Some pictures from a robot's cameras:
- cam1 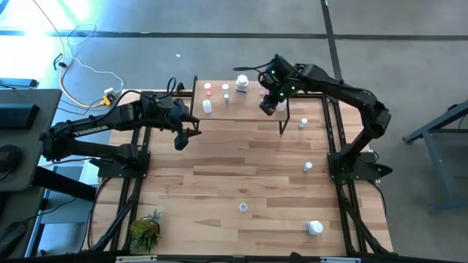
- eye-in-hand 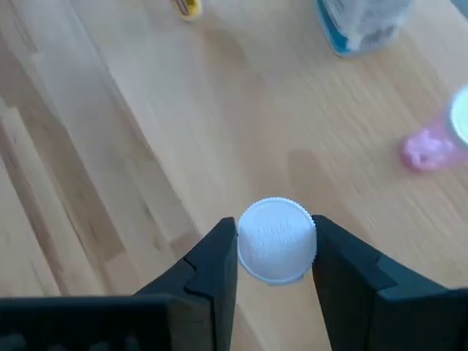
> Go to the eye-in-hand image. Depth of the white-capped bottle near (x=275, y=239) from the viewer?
96 mm
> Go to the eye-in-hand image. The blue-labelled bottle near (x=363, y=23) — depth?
152 mm
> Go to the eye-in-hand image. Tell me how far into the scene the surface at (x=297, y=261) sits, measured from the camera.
94 mm
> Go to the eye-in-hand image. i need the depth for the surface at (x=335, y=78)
186 mm
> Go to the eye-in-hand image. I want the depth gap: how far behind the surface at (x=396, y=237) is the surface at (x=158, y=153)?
29 mm
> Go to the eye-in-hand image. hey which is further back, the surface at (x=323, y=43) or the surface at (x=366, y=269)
The surface at (x=323, y=43)
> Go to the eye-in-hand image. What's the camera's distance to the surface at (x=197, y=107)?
197 mm
